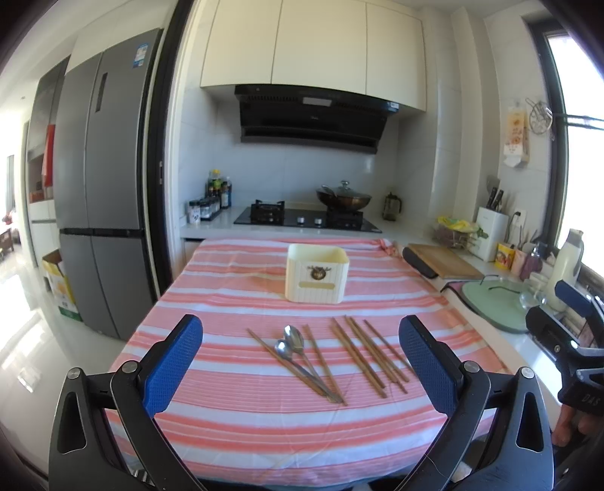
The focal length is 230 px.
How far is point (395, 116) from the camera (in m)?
1.311
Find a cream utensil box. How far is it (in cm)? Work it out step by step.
Location: (317, 270)
Edges: (286, 272), (347, 276)
Size in pixels = sqrt((347 - 286)^2 + (276 - 272)^2) = 61 px
Real size: about 15.6 cm
Distance = focal length * real size / size in pixels = 230 * 15.6 / 61 = 58.8 cm
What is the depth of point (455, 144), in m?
0.979
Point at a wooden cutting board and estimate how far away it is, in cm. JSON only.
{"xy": [445, 263], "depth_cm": 75.2}
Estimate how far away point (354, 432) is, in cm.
26.4
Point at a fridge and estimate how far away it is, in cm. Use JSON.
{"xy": [118, 246], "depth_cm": 92.7}
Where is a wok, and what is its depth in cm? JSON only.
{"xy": [342, 198], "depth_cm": 115.4}
